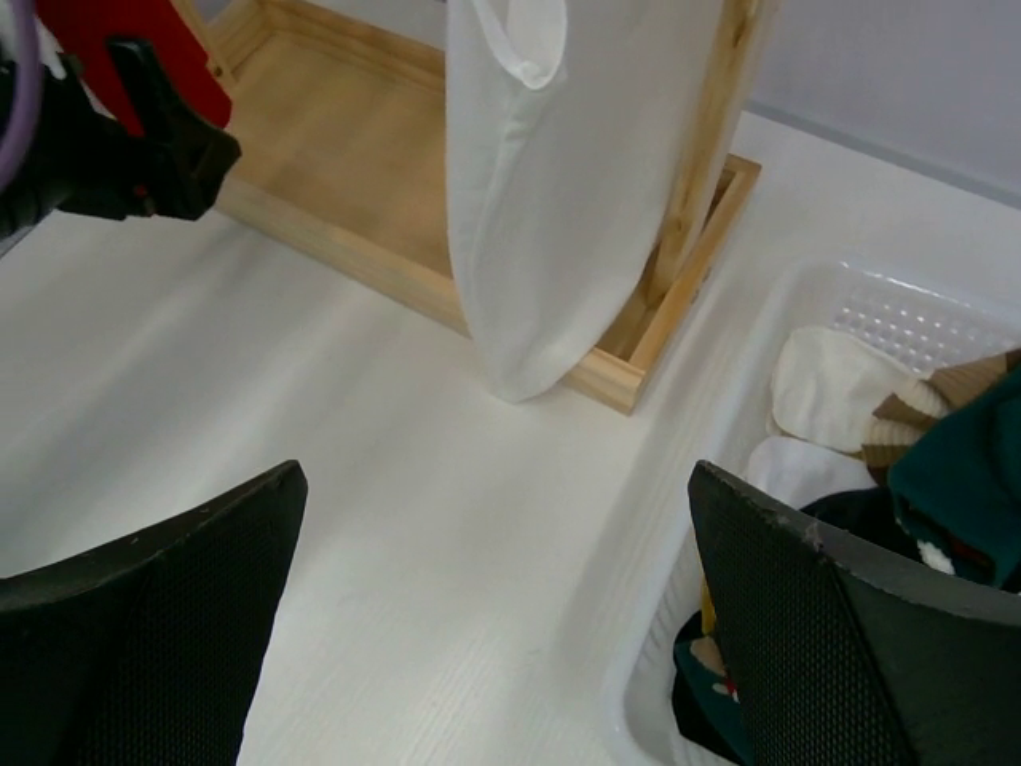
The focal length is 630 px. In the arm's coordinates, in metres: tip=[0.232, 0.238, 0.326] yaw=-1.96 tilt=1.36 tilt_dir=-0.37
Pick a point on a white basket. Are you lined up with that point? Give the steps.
White basket: pixel (894, 304)
Spot straight below the gripper: (530, 630)
Error right in the picture ~ 0.248 m
Error up in the picture ~ 0.190 m
Picture right, in the arm's axes = (cos(yaw), sin(yaw)) = (cos(-1.96), sin(-1.96)) = (-0.379, -0.925)
Picture up, in the arm's axes = (-sin(yaw), cos(yaw)) = (0.925, -0.379)
Move = error right * picture right + error up * picture up = 0.248 * (-0.379, -0.925) + 0.190 * (0.925, -0.379) = (0.082, -0.301) m
Target = tip + move = (0.232, 0.238) + (0.082, -0.301) = (0.314, -0.063) m
Distance to move = sqrt(0.082**2 + (-0.301)**2) = 0.312 m
Lined up (within 0.02 m)? 0.312 >= 0.02, so no
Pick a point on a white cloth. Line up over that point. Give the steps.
White cloth: pixel (543, 192)
Spot straight below the gripper: (530, 630)
Error right in the picture ~ 0.015 m
Error up in the picture ~ 0.184 m
Picture right, in the arm's axes = (cos(yaw), sin(yaw)) = (cos(-1.96), sin(-1.96)) = (-0.379, -0.925)
Picture up, in the arm's axes = (-sin(yaw), cos(yaw)) = (0.925, -0.379)
Move = error right * picture right + error up * picture up = 0.015 * (-0.379, -0.925) + 0.184 * (0.925, -0.379) = (0.165, -0.084) m
Target = tip + move = (0.232, 0.238) + (0.165, -0.084) = (0.397, 0.154) m
Distance to move = sqrt(0.165**2 + (-0.084)**2) = 0.185 m
Lined up to begin with (within 0.02 m)? 0.185 >= 0.02, so no
